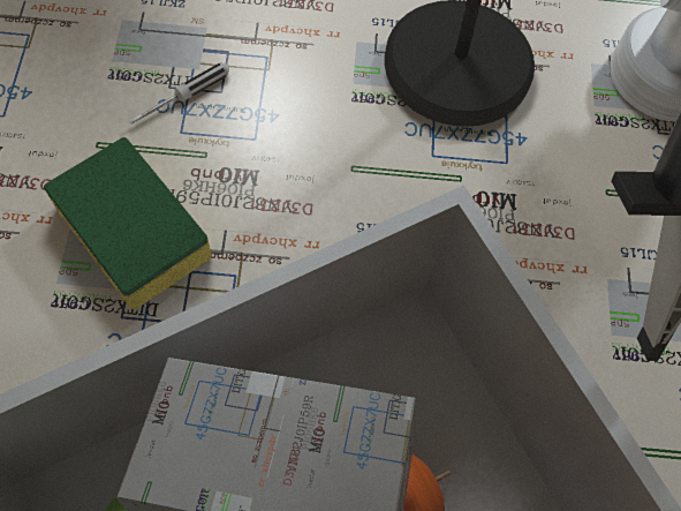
Tell me if the sponge at [129, 222] is farther away than the box at [270, 465]. yes
So which is further, point [652, 230] or point [402, 468]? point [652, 230]
which one closer to camera, point [173, 470] or the screwdriver at [193, 87]? Point [173, 470] is nearer the lens.
Find the distance between point [242, 99] and the camera. In millimetres, please. Roughly 583 millimetres from the viewpoint.
Tell which is farther away: point [0, 105] or point [92, 350]. Point [0, 105] is deeper.
How far is point [293, 325] from where the picture was taken? In millimetres, please. It's 455 millimetres away.
dist the sponge at [129, 222] to the screwdriver at [193, 87]? In millimetres, please. approx 130 millimetres
Could you tell me how far apart point [242, 99] and point [293, 325] really are? In millimetres, please. Approximately 210 millimetres.
